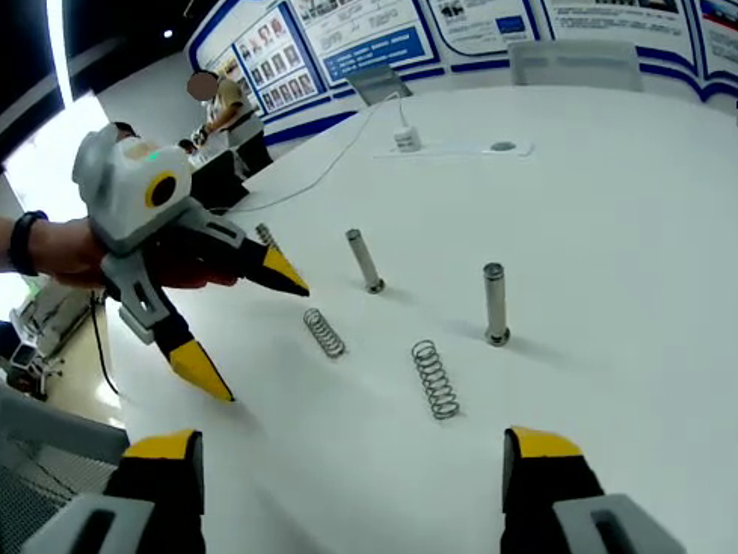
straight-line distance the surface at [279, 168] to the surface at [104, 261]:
68.8 centimeters
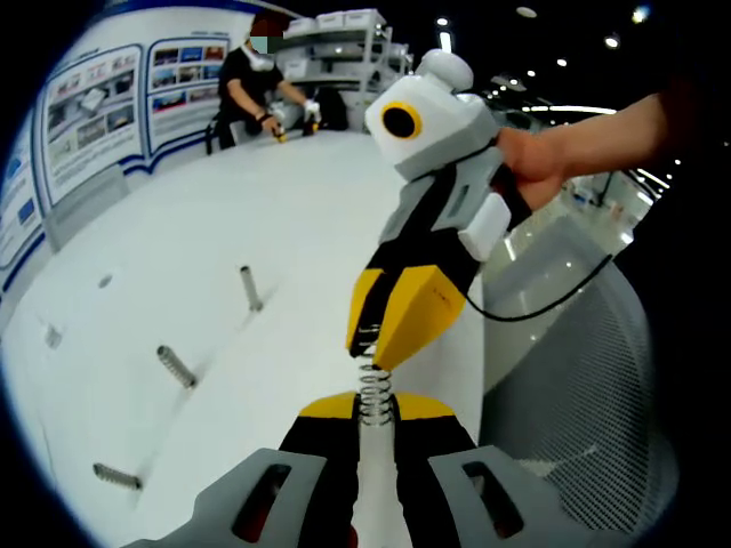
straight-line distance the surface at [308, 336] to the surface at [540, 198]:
25.5 centimeters
